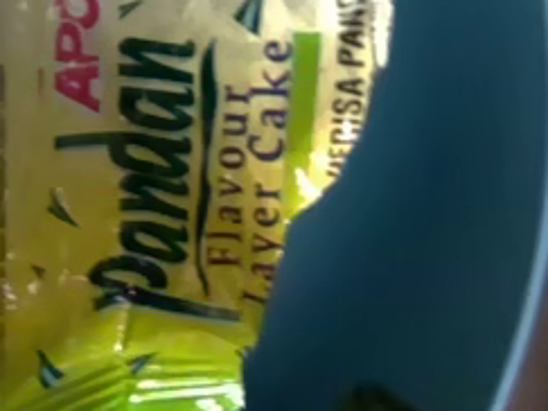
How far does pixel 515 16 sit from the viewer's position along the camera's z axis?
0.108 meters

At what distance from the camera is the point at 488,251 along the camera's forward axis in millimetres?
118

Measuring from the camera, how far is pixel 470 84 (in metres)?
0.114

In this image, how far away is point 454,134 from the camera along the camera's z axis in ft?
0.386

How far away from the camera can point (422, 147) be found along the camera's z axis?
0.396 feet

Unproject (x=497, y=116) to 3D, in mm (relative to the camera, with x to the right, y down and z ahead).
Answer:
(31, -13, 114)

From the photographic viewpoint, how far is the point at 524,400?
0.630 feet

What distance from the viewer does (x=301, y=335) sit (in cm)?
13.4

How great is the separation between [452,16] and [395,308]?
0.046 meters

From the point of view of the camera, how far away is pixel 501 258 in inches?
4.60

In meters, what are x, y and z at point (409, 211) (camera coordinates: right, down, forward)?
(0.020, 0.001, 0.124)

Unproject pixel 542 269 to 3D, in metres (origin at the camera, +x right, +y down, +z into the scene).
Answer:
(0.037, 0.009, 0.115)

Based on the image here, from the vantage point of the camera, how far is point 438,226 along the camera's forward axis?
0.397ft
